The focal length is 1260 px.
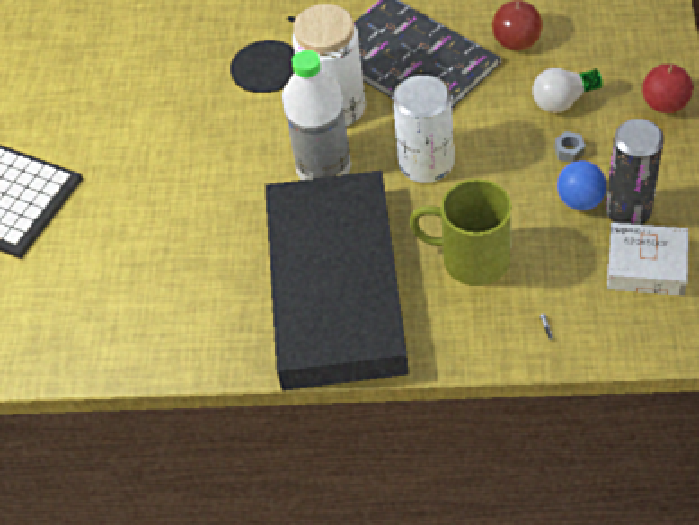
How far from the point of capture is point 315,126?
1.424m

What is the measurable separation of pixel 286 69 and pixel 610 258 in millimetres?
503

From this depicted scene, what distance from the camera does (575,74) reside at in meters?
1.524

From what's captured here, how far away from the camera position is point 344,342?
1332mm

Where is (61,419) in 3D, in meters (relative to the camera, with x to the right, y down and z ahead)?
(-0.511, 0.280, 2.285)

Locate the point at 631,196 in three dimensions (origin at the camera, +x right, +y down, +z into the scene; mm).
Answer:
(313, -73, 1386)

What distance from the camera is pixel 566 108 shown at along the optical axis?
1527mm

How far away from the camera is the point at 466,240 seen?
1.342 metres

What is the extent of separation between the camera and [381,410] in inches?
87.98

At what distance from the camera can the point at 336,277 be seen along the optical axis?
138.1 cm

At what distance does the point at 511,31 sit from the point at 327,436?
2.978 ft

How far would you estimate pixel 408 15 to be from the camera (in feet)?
5.407

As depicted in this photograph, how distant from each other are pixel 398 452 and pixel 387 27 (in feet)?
2.744
